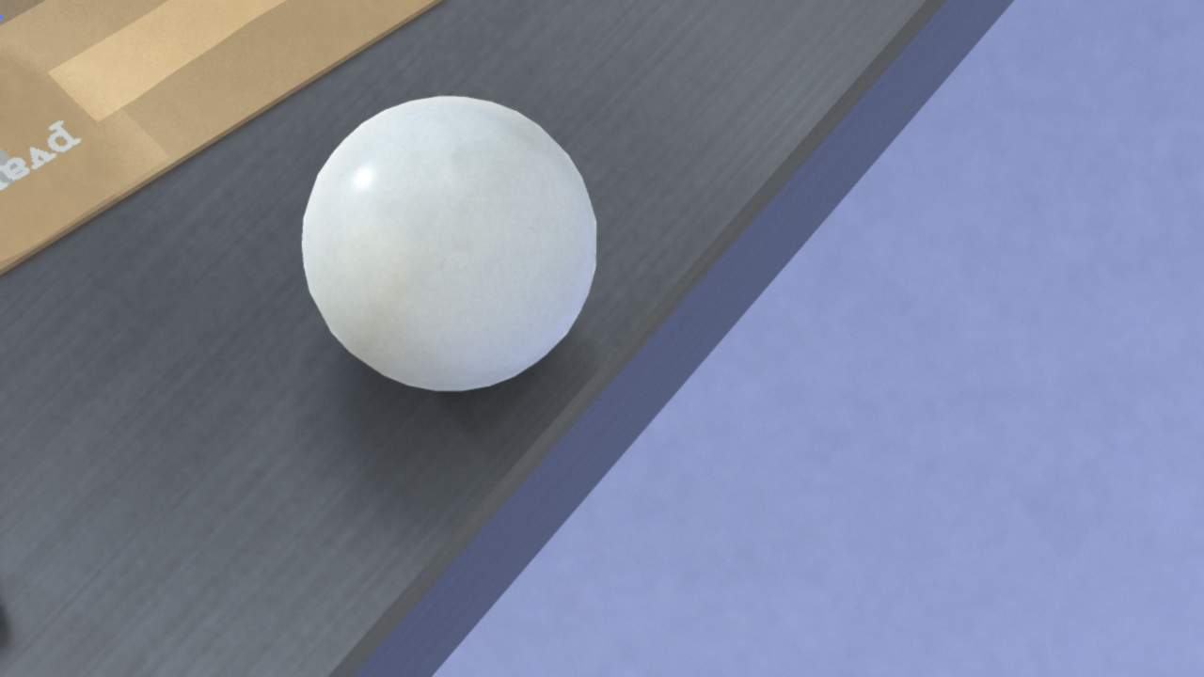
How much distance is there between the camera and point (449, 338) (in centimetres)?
42.7

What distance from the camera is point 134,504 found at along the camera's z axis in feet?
1.45

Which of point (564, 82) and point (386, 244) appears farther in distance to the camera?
point (564, 82)

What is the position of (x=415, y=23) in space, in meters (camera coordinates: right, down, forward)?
(-0.030, -0.051, 0.497)

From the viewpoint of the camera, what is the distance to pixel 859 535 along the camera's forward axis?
4.347 ft

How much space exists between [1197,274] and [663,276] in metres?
0.98

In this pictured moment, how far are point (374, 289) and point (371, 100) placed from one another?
0.07 metres

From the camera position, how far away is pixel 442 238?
422 mm

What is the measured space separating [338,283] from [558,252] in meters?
0.03

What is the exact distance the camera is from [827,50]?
49.5cm

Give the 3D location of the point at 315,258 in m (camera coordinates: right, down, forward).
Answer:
(-0.041, -0.011, 0.433)

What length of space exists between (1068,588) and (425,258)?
92.5cm

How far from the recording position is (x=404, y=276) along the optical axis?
423 mm

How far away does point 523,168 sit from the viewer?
42.8cm

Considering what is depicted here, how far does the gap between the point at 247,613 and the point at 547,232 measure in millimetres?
69

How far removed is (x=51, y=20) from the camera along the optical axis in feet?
1.62

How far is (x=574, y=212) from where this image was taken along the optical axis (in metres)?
0.43

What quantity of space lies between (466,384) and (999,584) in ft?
2.96

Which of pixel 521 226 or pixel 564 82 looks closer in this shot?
pixel 521 226

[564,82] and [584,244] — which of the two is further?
[564,82]

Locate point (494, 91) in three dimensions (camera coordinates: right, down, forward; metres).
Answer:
(-0.017, -0.040, 0.489)
